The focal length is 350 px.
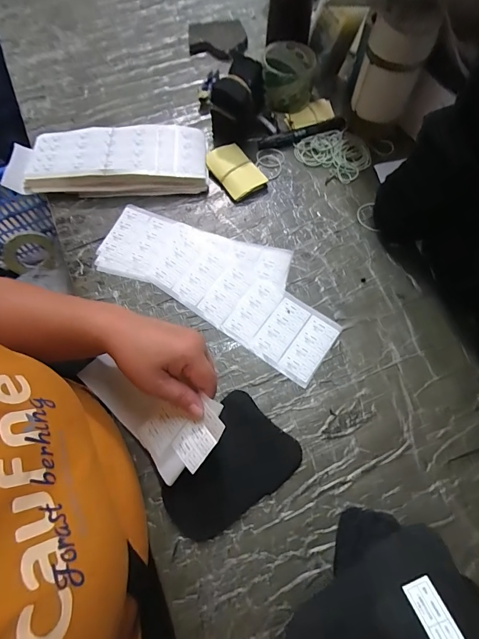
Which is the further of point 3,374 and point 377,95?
point 377,95

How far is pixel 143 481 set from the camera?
1.238 feet

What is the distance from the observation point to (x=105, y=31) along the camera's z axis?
66.6 cm

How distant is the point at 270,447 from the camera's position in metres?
0.39

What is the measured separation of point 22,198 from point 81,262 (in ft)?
1.66

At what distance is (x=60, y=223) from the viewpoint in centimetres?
50.4

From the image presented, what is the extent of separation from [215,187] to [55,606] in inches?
19.70

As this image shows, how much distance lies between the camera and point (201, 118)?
1.958 feet

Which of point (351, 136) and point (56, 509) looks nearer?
point (56, 509)

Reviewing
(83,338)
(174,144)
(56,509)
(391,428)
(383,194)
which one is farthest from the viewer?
(174,144)

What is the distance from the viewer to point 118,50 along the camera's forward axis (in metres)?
0.69

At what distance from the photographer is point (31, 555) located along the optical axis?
0.21 m

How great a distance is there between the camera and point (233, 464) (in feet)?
1.26

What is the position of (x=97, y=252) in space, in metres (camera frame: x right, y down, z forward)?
(-0.196, -0.092, 0.483)

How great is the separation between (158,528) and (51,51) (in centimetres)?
81.7

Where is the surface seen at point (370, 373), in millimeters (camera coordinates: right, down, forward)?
(159, 66, 425)

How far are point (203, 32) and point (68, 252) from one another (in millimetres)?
502

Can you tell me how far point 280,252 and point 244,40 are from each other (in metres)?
0.46

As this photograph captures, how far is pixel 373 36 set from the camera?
0.46 metres

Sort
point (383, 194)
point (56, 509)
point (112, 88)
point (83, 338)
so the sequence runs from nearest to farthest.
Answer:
point (56, 509)
point (83, 338)
point (383, 194)
point (112, 88)

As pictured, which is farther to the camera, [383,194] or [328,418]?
[383,194]

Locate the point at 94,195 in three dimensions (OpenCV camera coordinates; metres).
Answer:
(-0.215, -0.184, 0.520)

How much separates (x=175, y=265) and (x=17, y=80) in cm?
47.1
